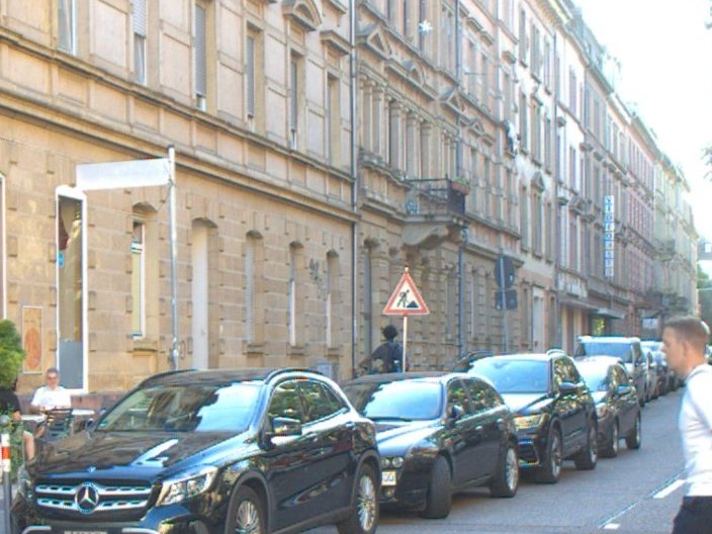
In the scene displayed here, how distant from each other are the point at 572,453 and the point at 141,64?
9189 millimetres

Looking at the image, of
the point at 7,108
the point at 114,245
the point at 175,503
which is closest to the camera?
the point at 175,503

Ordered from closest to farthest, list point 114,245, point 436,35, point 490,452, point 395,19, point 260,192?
1. point 490,452
2. point 114,245
3. point 260,192
4. point 395,19
5. point 436,35

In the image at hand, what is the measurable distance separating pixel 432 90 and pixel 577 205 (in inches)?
1252

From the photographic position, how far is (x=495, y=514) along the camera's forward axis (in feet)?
55.5

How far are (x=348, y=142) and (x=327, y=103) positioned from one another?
205cm

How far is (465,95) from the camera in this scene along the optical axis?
5217cm

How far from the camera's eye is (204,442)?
12023mm

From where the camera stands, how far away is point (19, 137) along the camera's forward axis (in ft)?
70.9

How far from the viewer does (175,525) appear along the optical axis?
1137 cm

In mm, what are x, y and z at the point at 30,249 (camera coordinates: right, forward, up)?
(-4391, 21865, 237)

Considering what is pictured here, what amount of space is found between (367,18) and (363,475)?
26564 mm

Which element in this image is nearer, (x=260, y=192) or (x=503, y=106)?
(x=260, y=192)

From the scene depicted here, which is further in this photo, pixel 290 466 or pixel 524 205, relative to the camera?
pixel 524 205

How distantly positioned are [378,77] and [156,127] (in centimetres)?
1479

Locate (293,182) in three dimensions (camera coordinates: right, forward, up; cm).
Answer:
(-130, 3420, 168)

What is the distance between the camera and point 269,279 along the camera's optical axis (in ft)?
106

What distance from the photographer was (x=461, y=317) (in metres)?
50.2

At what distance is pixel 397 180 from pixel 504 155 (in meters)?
17.0

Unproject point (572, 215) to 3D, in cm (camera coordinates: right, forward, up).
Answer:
(995, 7761, 221)

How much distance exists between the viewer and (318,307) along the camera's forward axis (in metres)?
35.7

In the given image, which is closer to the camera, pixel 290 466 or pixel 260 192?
pixel 290 466

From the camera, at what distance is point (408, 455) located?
16.5 metres
